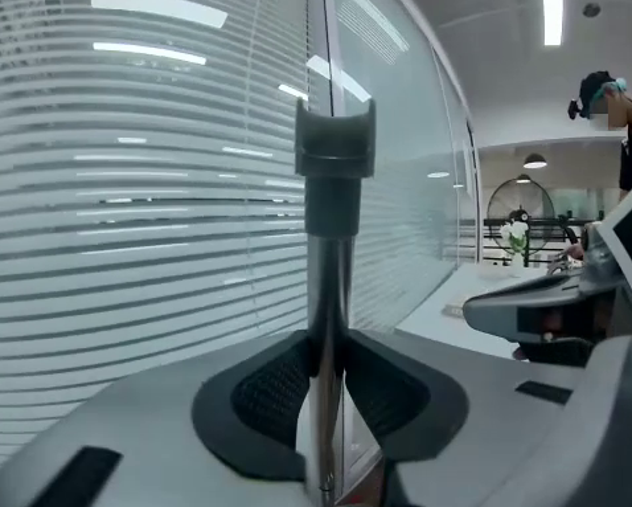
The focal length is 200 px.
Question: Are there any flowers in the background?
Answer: Yes, white ones.

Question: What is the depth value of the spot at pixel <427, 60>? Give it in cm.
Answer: Around 77.0 cm.

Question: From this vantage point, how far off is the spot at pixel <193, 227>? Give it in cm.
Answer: Around 22.2 cm.

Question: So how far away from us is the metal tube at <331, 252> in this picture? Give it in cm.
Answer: Around 7.6 cm.

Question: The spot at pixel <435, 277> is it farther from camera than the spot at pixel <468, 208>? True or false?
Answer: False.

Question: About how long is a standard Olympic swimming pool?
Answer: An Olympic swimming pool is 50 metres long.

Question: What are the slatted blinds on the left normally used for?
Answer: They are used to control light and give privacy.

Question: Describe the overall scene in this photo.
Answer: The photo shows an indoor space with a glass partition and horizontal blinds on the left. A shiny upright post with a dark grey, U-shaped top stands in the middle, rising from between dark angled parts. On the right there is a white surface with flowers, a large round fan and part of a person.

